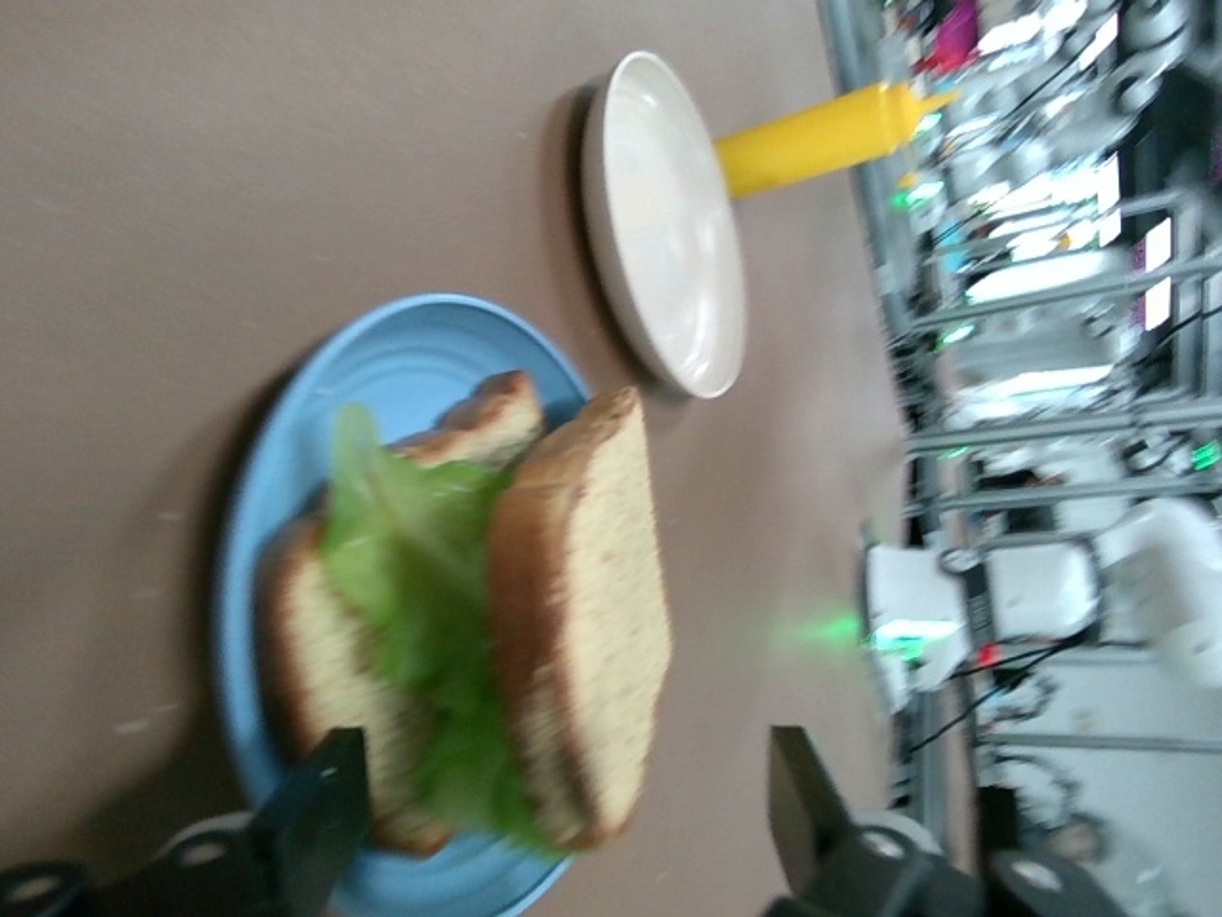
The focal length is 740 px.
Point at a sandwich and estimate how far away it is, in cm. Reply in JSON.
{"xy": [464, 610], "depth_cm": 20.8}
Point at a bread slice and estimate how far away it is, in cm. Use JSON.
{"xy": [575, 564], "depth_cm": 19.6}
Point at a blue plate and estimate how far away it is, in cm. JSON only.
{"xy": [413, 358], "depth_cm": 25.1}
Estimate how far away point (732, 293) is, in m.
0.528
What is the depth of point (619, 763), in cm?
20.8
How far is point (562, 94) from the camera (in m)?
0.384
